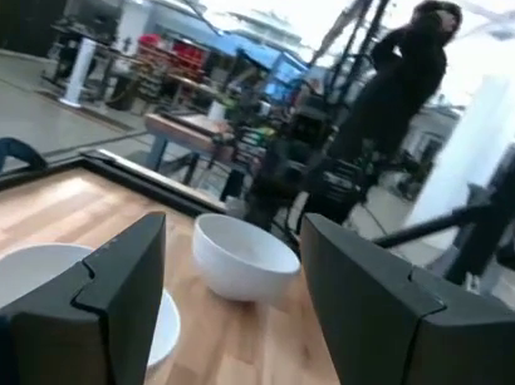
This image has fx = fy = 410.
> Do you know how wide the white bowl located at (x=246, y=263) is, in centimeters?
Maybe 13 cm.
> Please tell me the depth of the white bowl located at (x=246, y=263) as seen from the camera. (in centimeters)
Approximately 47 cm.
